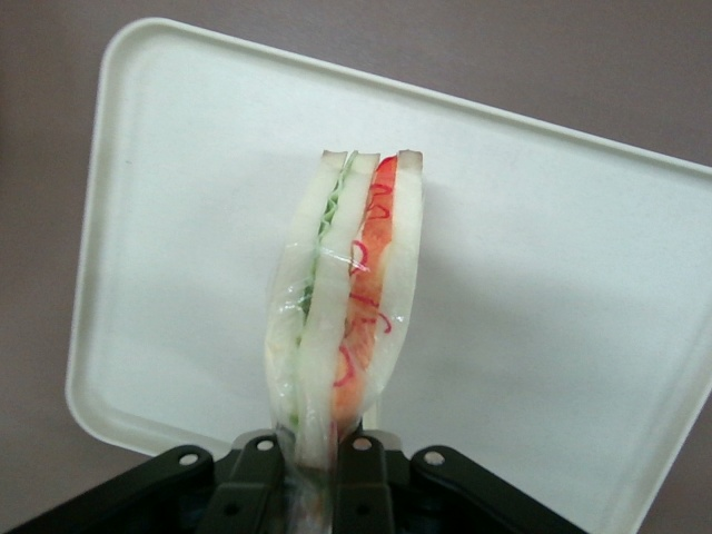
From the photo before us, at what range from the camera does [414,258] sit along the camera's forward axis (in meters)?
0.164

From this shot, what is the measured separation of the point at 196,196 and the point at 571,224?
0.219 meters

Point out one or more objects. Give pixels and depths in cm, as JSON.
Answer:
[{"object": "cream tray", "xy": [190, 223], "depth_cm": 26.3}, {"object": "sandwich", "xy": [346, 313], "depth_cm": 15.5}]

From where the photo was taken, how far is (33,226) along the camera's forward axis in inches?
10.82

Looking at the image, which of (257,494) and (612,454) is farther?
(612,454)

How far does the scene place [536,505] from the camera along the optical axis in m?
0.092

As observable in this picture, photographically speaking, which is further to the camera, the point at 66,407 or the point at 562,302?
the point at 66,407

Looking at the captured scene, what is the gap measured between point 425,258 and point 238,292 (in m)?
0.117

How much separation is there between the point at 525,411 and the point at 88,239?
0.961ft

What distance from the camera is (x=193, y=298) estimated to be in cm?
27.4

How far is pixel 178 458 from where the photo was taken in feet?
0.354

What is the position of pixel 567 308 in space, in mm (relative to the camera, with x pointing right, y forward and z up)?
(123, 252, -21)

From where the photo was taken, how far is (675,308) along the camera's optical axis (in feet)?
0.809

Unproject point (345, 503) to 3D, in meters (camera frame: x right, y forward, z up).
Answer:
(-0.003, 0.087, -0.047)

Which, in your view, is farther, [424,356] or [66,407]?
[66,407]

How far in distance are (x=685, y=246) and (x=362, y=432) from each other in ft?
0.730

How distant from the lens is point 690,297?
0.245 metres

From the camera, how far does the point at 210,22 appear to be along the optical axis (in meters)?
0.238
